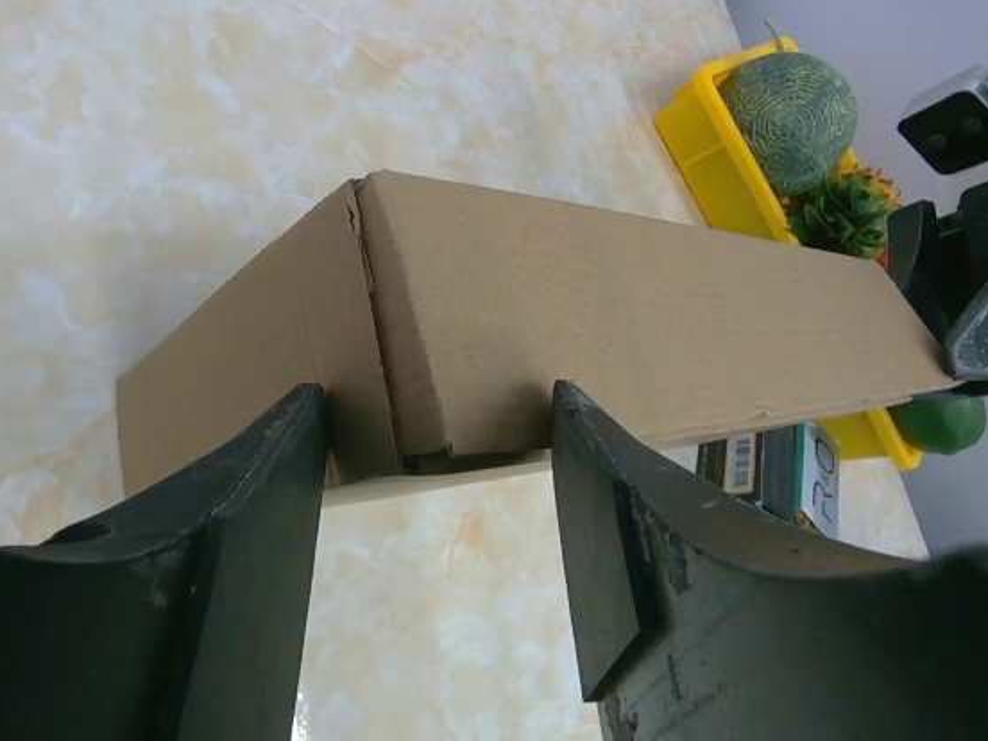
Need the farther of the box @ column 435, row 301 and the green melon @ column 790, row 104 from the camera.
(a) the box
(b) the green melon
(b)
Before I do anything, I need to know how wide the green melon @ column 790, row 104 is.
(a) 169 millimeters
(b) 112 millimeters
(b)
